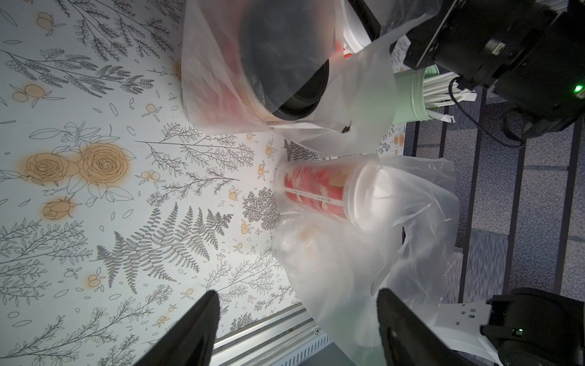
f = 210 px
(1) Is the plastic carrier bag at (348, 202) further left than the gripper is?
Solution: No
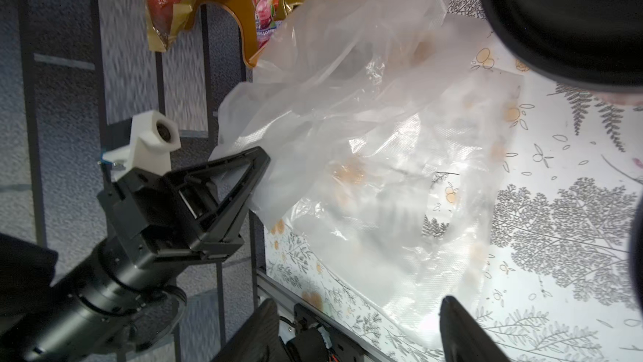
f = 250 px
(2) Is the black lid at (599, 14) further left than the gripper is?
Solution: No
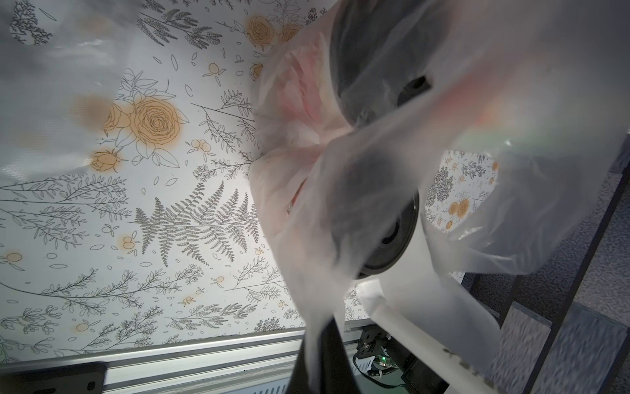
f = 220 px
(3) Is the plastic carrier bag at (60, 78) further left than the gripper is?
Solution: Yes
